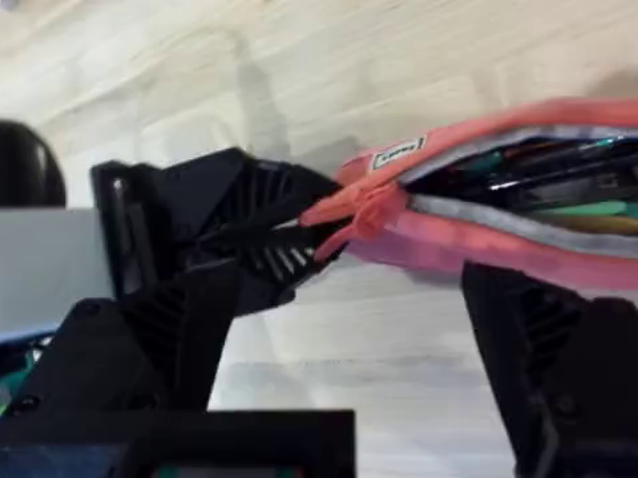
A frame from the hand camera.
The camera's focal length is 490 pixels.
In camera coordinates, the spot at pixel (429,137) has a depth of 27.4 cm.
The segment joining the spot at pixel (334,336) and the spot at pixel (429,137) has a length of 18.2 cm.
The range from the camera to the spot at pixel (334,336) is 38.4 cm.
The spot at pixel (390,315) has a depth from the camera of 35.5 cm.
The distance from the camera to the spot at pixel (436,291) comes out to 33.3 cm.
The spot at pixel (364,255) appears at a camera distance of 30.3 cm.
